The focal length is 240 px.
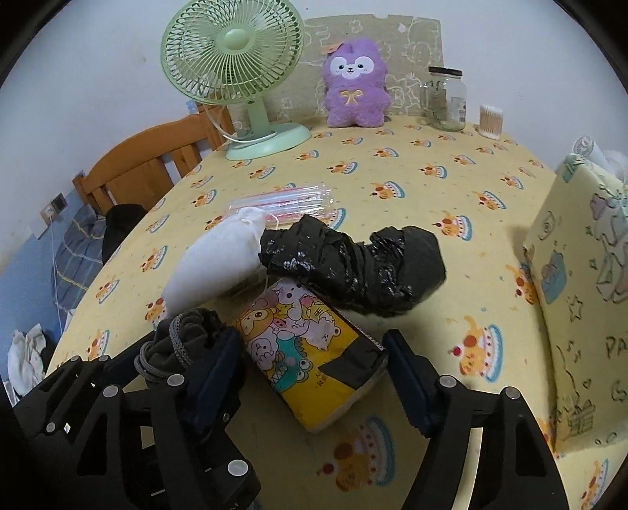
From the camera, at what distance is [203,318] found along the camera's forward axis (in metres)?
0.118

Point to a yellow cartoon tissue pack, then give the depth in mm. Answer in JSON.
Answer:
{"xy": [309, 353], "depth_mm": 101}

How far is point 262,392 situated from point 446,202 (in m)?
0.228

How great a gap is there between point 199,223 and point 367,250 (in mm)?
211

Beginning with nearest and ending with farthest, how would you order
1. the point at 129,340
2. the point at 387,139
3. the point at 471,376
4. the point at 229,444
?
the point at 229,444, the point at 471,376, the point at 129,340, the point at 387,139

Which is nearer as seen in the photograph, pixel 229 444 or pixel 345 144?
pixel 229 444

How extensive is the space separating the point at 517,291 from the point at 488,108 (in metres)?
0.448

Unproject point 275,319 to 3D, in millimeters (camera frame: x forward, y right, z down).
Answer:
(116, -18, 24)

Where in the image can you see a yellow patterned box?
(585, 283)

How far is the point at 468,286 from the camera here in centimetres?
14.1

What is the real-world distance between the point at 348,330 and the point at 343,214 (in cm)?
13.6

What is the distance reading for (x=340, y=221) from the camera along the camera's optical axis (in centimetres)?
21.0

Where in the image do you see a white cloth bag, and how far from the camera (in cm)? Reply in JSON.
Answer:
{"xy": [220, 263], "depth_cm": 12.6}

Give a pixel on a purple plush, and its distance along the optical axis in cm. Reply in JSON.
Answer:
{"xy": [355, 86], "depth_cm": 36.7}

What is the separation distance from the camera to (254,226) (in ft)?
0.542

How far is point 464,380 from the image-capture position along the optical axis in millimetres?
102

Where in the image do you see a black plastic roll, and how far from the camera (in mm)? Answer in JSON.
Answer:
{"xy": [353, 263], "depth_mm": 122}

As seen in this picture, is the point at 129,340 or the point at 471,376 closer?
the point at 471,376

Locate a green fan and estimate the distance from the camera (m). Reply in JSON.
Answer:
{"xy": [235, 70], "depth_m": 0.243}

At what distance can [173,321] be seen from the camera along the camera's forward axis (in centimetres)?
11.3

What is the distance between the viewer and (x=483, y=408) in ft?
0.187

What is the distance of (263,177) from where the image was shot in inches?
12.19

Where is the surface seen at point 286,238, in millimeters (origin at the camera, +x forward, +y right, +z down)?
(127, -14, -17)
